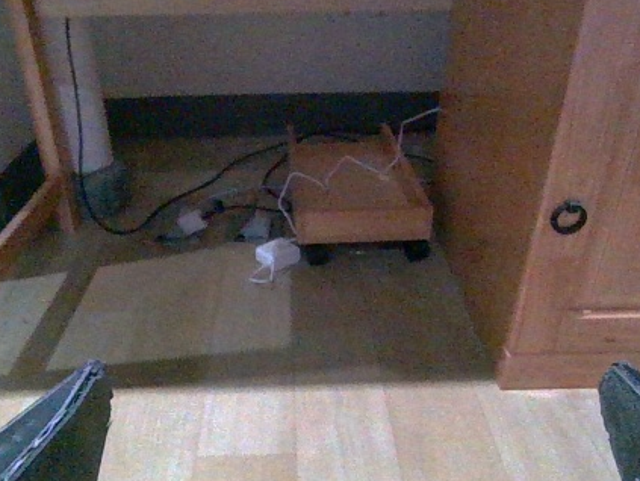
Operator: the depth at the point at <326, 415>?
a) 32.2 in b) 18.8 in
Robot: a) 32.2 in
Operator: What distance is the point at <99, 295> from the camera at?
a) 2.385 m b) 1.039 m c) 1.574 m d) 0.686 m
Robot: b) 1.039 m
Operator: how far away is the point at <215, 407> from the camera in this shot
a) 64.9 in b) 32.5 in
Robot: b) 32.5 in
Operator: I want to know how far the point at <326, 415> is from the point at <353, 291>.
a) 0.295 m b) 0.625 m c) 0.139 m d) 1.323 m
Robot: a) 0.295 m
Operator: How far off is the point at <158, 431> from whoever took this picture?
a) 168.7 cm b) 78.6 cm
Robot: b) 78.6 cm
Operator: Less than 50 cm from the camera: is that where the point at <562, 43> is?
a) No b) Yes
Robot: a) No
